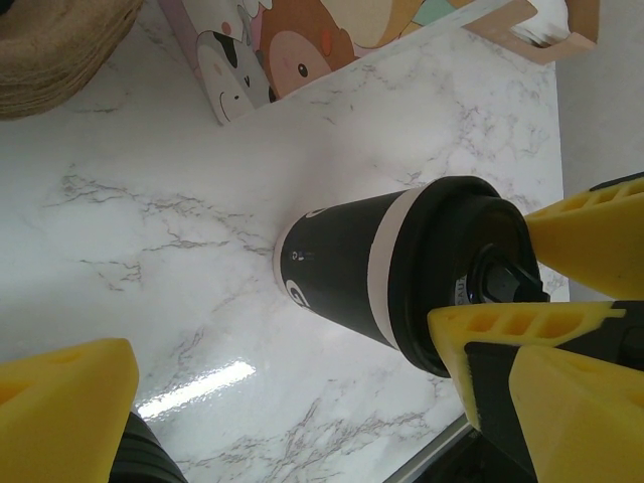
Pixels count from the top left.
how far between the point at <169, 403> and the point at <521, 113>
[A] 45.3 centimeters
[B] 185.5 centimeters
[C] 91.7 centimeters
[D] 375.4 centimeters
[A] 45.3 centimeters
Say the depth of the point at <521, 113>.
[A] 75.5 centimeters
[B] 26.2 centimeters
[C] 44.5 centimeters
[C] 44.5 centimeters
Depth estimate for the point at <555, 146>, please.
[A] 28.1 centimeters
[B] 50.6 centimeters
[B] 50.6 centimeters
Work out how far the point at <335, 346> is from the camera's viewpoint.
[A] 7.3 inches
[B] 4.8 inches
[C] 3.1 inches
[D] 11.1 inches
[D] 11.1 inches
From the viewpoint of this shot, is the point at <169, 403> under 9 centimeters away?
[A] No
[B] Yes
[A] No
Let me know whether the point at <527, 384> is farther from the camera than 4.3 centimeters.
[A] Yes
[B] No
[A] Yes
